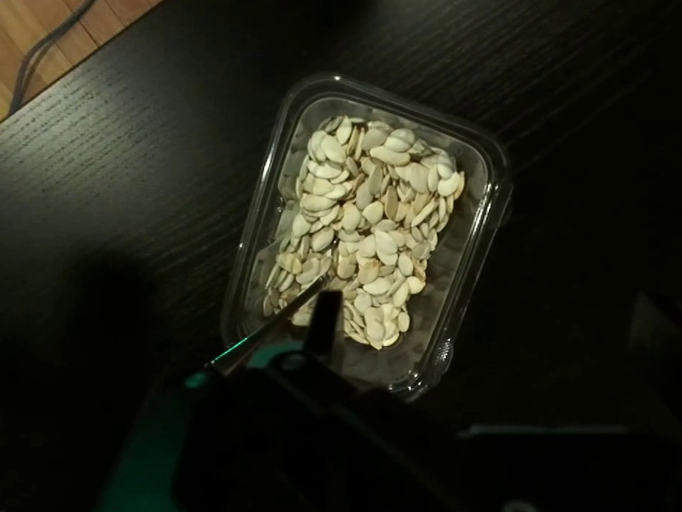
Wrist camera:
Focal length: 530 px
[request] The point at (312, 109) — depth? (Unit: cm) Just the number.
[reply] 33.3
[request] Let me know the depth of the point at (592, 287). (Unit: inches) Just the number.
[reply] 15.7
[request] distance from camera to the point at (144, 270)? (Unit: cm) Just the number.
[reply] 40.6
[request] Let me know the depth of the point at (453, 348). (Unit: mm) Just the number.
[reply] 412
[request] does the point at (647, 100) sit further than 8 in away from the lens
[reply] Yes.
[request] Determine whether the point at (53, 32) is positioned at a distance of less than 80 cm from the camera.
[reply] No.
